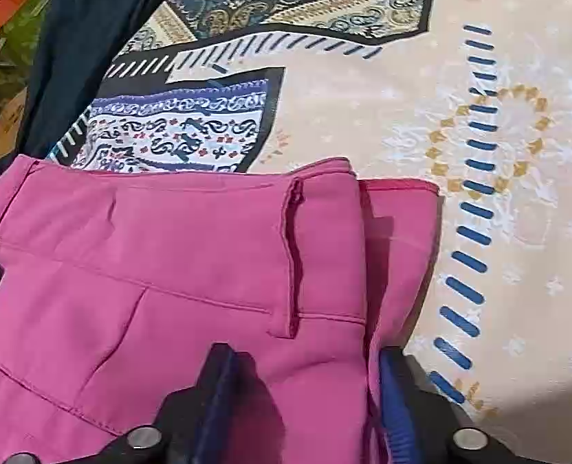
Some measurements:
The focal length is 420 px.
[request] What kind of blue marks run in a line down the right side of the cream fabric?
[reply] Short slanted dashes
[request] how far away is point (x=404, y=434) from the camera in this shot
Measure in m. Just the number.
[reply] 0.081
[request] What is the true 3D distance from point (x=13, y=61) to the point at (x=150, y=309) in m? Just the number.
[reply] 1.614
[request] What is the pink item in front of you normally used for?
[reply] It looks like a garment, which is normally worn on the body.
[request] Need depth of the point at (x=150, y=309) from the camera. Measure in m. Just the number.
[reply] 0.134
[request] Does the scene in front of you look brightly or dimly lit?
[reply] Brightly lit
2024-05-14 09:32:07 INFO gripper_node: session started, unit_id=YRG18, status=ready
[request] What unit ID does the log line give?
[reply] The unit ID in the log line is YRG18.
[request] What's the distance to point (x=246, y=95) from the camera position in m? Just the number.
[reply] 0.213
